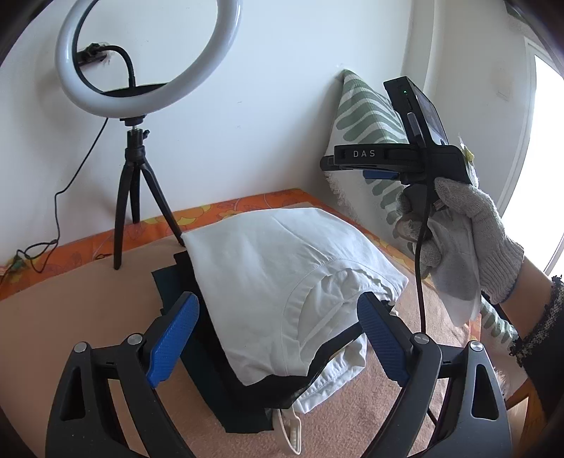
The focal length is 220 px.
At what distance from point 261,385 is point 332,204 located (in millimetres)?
584

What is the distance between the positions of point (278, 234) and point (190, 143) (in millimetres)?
274

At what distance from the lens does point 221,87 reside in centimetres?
34.7

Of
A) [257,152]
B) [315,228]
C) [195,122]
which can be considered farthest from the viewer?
[257,152]

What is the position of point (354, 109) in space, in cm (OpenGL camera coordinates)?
(20.9, 34.4, -53.3)

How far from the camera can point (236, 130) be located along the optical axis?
16.82 inches

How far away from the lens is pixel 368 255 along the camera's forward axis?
27.1 cm

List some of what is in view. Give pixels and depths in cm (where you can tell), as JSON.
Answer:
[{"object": "window", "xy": [550, 158]}, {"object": "folded white garment", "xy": [282, 275], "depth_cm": 20.6}, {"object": "tan mat", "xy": [70, 317]}, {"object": "orange floral cloth", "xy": [247, 208]}, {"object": "black tripod", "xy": [134, 183], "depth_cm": 27.6}]

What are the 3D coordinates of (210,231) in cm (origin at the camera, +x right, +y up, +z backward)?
(-8.6, -0.3, -25.3)

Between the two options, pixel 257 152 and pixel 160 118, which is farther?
pixel 257 152

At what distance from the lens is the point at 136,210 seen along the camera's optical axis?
1.097 feet

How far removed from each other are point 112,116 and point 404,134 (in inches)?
34.99

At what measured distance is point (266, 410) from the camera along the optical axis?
0.134 meters

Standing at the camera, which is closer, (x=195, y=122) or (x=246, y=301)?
(x=246, y=301)

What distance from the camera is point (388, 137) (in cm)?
53.3

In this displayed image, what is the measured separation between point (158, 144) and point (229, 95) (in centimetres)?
16.9

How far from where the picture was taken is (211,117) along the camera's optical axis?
0.373 meters

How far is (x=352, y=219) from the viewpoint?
599mm
